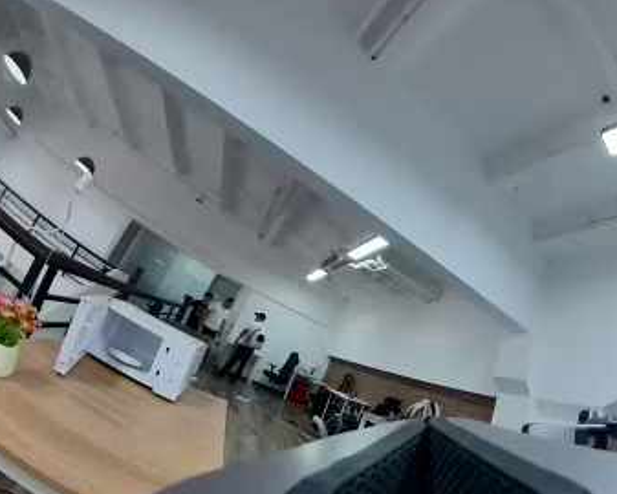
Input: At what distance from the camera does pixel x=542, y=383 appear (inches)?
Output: 66.3
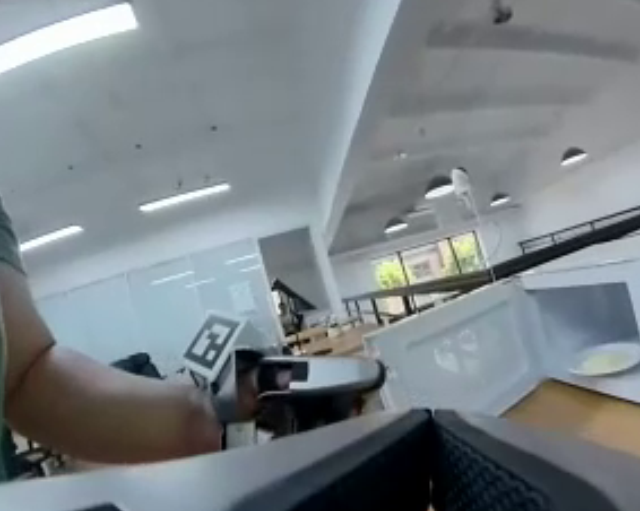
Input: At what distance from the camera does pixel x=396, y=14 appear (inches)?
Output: 48.5
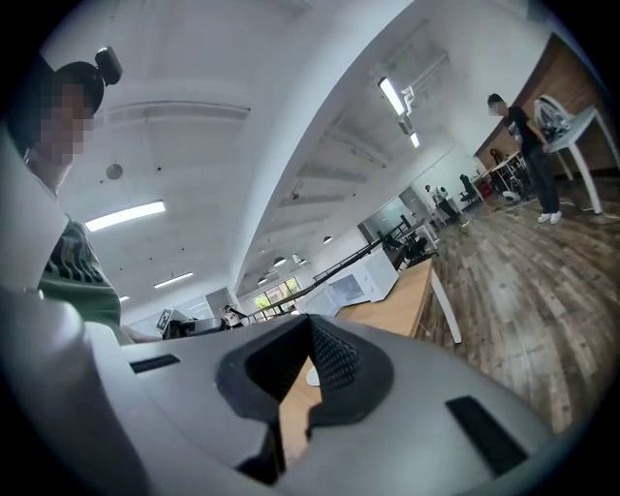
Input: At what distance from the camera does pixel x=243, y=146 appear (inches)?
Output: 74.7
